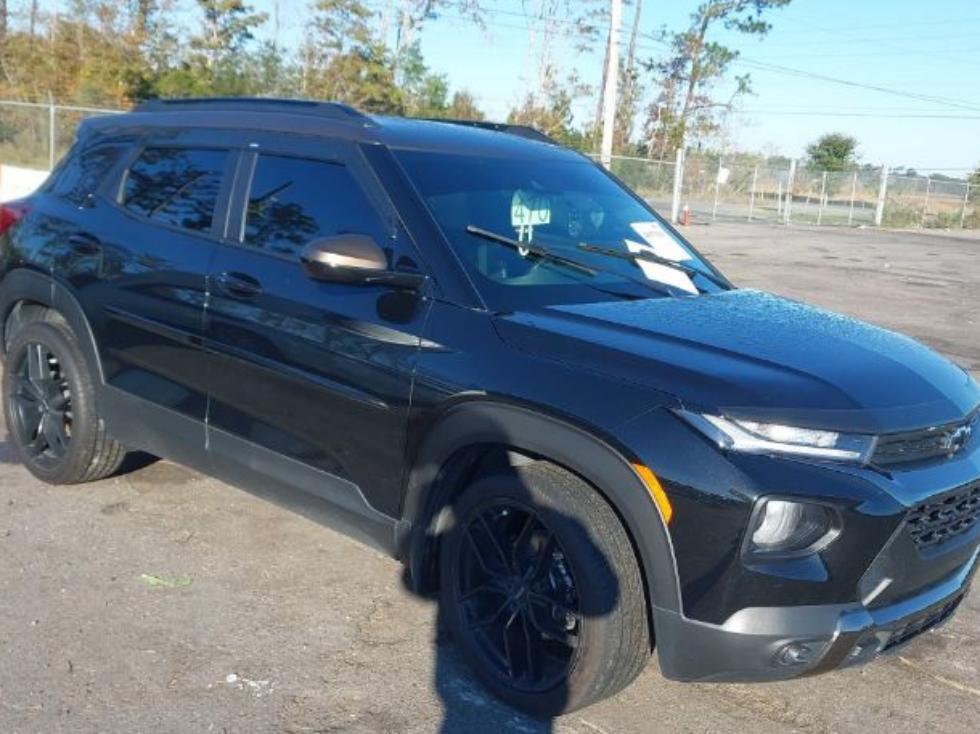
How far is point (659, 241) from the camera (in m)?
4.742
